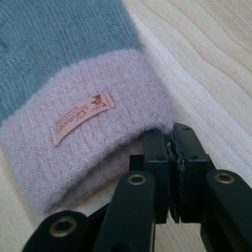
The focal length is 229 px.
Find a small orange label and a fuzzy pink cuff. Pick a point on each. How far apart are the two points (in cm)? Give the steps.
Small orange label: pixel (83, 117), depth ≈ 11.5 cm
Fuzzy pink cuff: pixel (83, 138), depth ≈ 11.1 cm
Gap in the image plane ≈ 1.0 cm
Depth gap = 11.5 − 11.1 = 0.4 cm
Total distance = √(gap in the image plane² + depth gap²) = √(1.0² + 0.4²) = 1.1 cm
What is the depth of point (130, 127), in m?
0.09
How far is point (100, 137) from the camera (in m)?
0.11
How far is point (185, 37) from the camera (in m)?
0.16
